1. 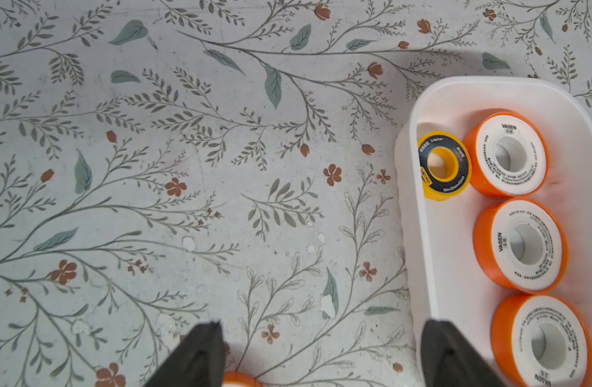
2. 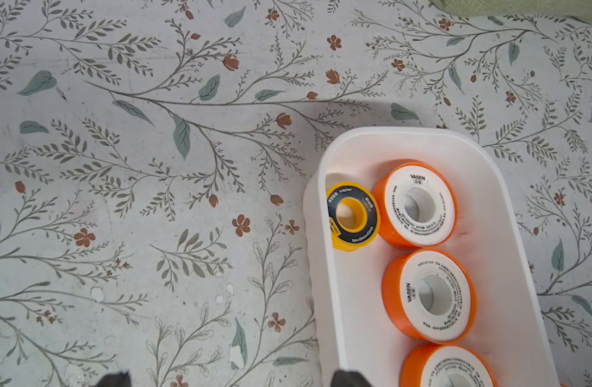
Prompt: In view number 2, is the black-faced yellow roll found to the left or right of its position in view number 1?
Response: Left

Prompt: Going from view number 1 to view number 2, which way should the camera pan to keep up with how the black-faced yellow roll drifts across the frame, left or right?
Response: Left

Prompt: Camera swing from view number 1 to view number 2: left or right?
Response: Right

